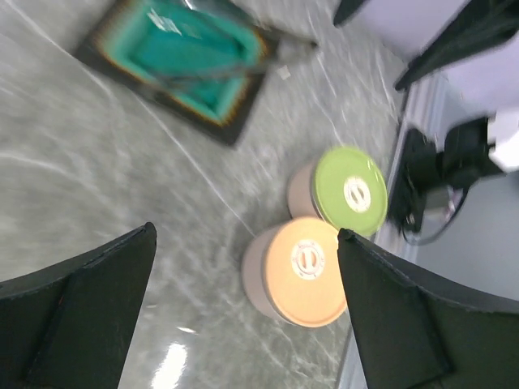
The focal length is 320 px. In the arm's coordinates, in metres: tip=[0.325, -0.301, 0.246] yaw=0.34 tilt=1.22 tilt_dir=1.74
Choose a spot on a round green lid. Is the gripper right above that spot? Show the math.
Round green lid: at (350, 194)
Spot straight below the gripper: (166, 268)
Gap right in the image ≈ 0.203 m
Gap up in the image ≈ 0.096 m
Image right, in the arm's axes = (cos(yaw), sin(yaw)) = (cos(0.34), sin(0.34)) = (0.943, 0.333)
Image up, in the arm's axes = (-sin(yaw), cos(yaw)) = (-0.333, 0.943)
Move = gap right * image right + gap up * image up = 0.203 * (0.943, 0.333) + 0.096 * (-0.333, 0.943) = (0.159, 0.158) m
Target = tip + move = (0.325, -0.301) + (0.159, 0.158) = (0.484, -0.143) m
Length of the move = sqrt(0.159^2 + 0.158^2) = 0.224 m
Lined up (within 0.02 m)? 0.224 >= 0.02, so no
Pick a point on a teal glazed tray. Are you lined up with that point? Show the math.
Teal glazed tray: at (144, 40)
Spot straight below the gripper: (166, 268)
Gap right in the image ≈ -0.057 m
Gap up in the image ≈ 0.264 m
Image right, in the arm's axes = (cos(yaw), sin(yaw)) = (cos(0.34), sin(0.34)) = (0.943, 0.333)
Image up, in the arm's axes = (-sin(yaw), cos(yaw)) = (-0.333, 0.943)
Move = gap right * image right + gap up * image up = -0.057 * (0.943, 0.333) + 0.264 * (-0.333, 0.943) = (-0.142, 0.230) m
Target = tip + move = (0.325, -0.301) + (-0.142, 0.230) = (0.183, -0.071) m
Length of the move = sqrt((-0.142)^2 + 0.230^2) = 0.270 m
Lined up (within 0.02 m)? 0.270 >= 0.02, so no
